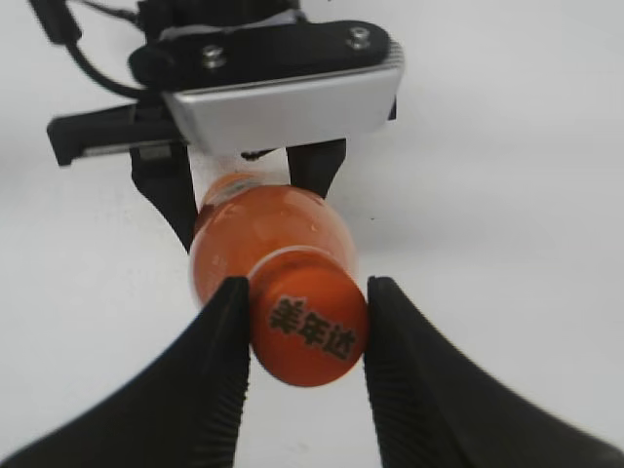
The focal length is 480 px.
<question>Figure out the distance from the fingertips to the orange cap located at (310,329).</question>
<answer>0.013 metres</answer>
